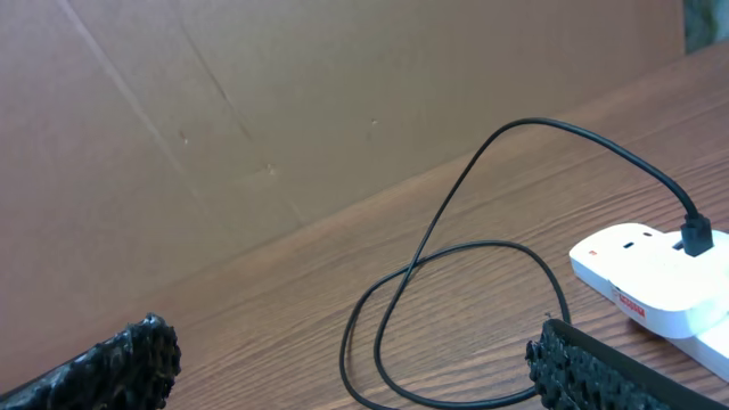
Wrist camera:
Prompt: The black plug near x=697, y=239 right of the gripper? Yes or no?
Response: yes

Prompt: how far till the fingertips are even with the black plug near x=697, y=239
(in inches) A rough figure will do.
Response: approximately 4 in

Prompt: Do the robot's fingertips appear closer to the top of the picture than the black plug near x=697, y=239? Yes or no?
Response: no

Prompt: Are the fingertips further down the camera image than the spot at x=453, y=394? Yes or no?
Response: no

